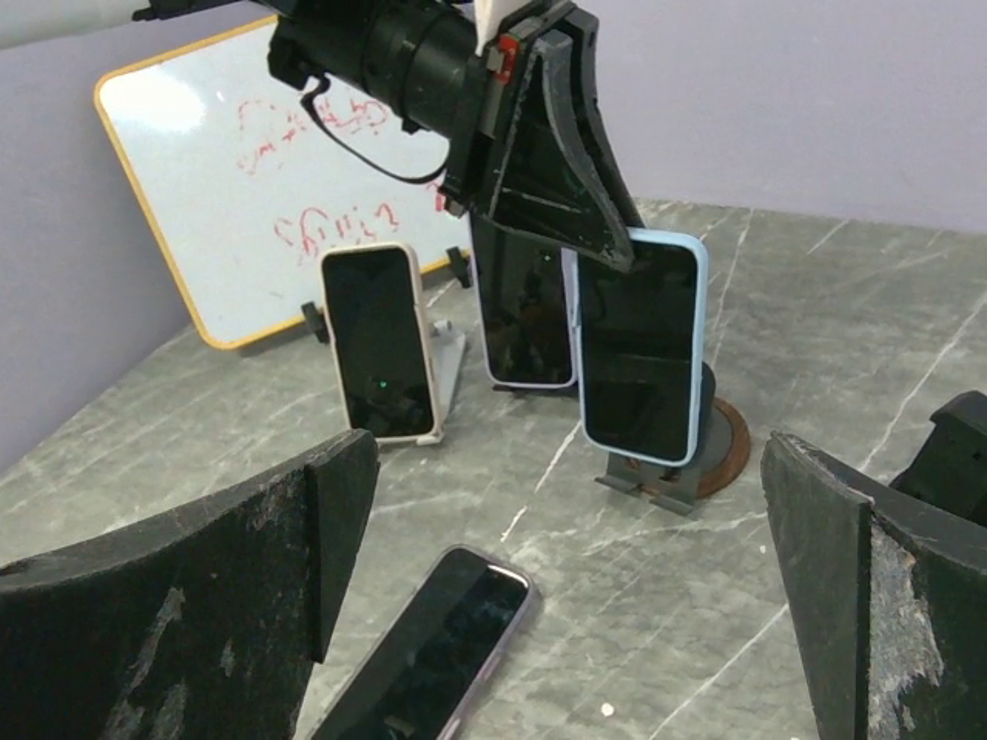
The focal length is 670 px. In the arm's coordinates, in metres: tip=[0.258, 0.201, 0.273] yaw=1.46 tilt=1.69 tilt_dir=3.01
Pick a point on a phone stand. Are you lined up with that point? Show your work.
Phone stand: pixel (679, 486)
Where the gripper would land, going straight down: below the image
Error right in the image ~ 0.011 m
Error up in the image ~ 0.169 m
Image right, in the arm's axes = (cos(yaw), sin(yaw)) = (cos(1.46), sin(1.46)) = (0.111, 0.994)
Image up, in the arm's axes = (-sin(yaw), cos(yaw)) = (-0.994, 0.111)
Move = error right * image right + error up * image up = 0.011 * (0.111, 0.994) + 0.169 * (-0.994, 0.111) = (-0.167, 0.030) m
New position = tip + move = (0.258, 0.201) + (-0.167, 0.030) = (0.091, 0.231) m
Distance to move = sqrt((-0.167)**2 + 0.030**2) = 0.170 m
Lined up (within 0.02 m)? 0.170 >= 0.02, so no
